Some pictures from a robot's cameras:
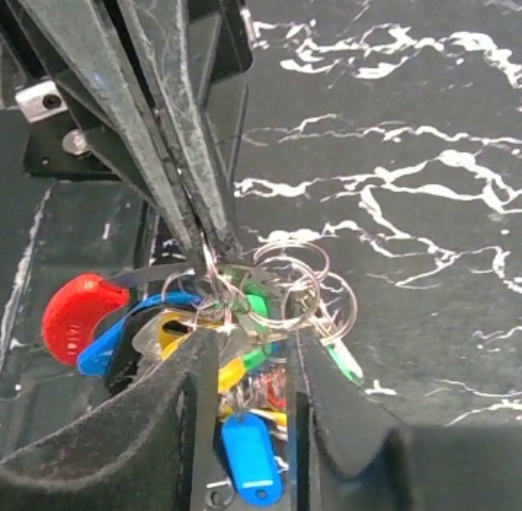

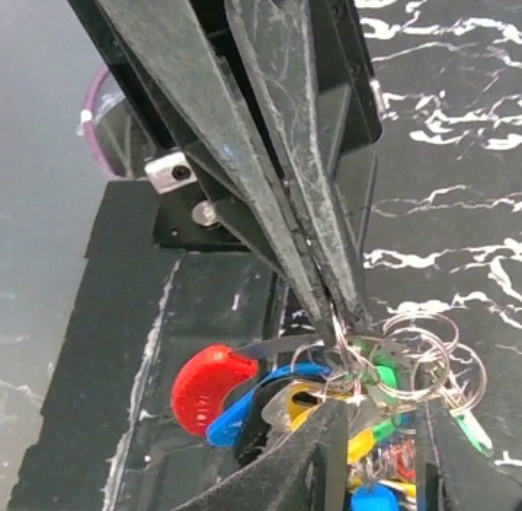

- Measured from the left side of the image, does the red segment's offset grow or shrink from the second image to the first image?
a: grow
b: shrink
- b
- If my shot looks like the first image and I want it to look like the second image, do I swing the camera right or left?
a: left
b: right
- a
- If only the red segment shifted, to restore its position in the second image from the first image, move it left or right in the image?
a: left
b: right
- b
